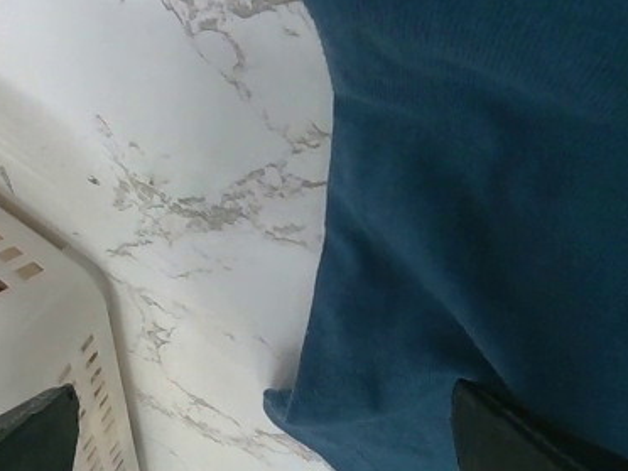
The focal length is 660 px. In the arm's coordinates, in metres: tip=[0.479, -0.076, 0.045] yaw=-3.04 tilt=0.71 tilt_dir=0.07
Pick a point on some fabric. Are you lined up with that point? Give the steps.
Fabric: pixel (563, 216)
Spot straight below the gripper: (332, 327)
Error right in the image ≈ 0.039 m
Error up in the image ≈ 0.054 m
Image right, in the arm's axes = (cos(yaw), sin(yaw)) = (cos(-3.04), sin(-3.04)) = (-0.995, -0.101)
Image up, in the arm's axes = (-sin(yaw), cos(yaw)) = (0.101, -0.995)
Move = error right · image right + error up · image up = 0.039 · (-0.995, -0.101) + 0.054 · (0.101, -0.995) = (-0.033, -0.058) m
Goal = tip + move = (0.479, -0.076) + (-0.033, -0.058) = (0.446, -0.134) m
Distance to move = √((-0.033)² + (-0.058)²) = 0.067 m
Lined up (within 0.02 m)? 0.067 ≥ 0.02, so no
